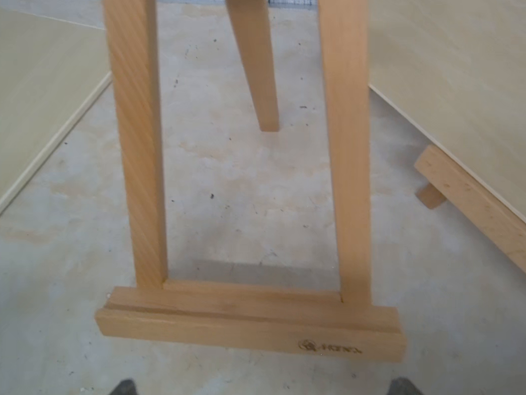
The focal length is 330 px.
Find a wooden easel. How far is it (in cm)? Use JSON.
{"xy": [135, 136], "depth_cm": 16.6}
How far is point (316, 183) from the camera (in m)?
0.309
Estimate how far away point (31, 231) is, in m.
0.304
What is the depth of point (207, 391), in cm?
23.1
